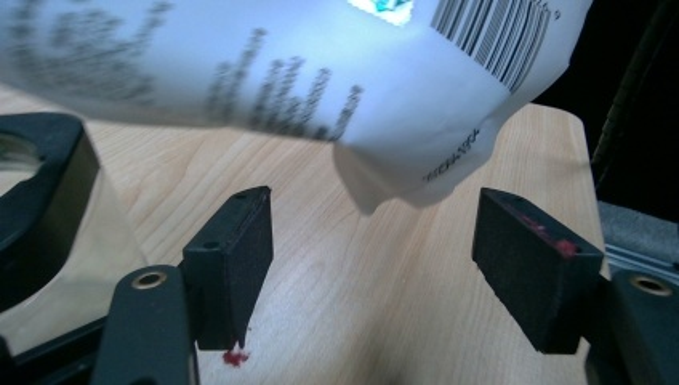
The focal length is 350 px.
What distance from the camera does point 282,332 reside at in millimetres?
145

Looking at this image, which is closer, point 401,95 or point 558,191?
point 401,95

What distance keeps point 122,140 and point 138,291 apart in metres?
0.236

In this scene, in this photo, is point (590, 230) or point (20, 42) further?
point (590, 230)

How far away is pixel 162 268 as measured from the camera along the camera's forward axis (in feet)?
0.230

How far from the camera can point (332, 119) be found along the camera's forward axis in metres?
0.077

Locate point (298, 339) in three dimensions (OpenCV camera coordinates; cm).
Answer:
(-1.7, 6.0, 14.2)

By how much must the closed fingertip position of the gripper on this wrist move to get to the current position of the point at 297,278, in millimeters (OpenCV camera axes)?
(-30, 33, 53)

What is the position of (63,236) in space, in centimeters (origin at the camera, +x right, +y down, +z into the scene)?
(-6.5, 1.0, 8.1)

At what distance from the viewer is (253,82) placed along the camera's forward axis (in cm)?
7.3

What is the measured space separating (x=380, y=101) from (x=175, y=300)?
0.187ft

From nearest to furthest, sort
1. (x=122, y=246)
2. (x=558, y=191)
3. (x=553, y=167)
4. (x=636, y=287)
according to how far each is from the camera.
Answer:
(x=636, y=287) → (x=122, y=246) → (x=558, y=191) → (x=553, y=167)

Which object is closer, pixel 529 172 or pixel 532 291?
pixel 532 291

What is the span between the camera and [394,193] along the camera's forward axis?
98 millimetres

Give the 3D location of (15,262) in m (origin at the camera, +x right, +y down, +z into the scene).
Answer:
(-0.067, 0.014, 0.071)

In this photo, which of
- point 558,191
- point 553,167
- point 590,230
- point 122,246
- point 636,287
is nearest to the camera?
point 636,287

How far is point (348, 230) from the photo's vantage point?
19.4 cm

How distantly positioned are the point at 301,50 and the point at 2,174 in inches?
4.09

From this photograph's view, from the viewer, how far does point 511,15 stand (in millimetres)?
79

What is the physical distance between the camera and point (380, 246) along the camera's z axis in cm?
18.5

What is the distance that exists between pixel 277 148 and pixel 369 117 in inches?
7.40

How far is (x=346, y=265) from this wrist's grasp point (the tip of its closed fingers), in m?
0.067

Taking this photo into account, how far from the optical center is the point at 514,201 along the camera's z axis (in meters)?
0.092

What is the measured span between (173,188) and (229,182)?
34 mm

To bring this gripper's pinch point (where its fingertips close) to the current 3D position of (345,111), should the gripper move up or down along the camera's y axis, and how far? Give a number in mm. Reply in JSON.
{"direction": "up", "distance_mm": 25}

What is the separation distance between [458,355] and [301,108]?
121 mm

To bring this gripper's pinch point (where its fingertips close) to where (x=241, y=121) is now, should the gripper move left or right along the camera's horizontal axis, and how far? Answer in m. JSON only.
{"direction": "left", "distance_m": 0.032}
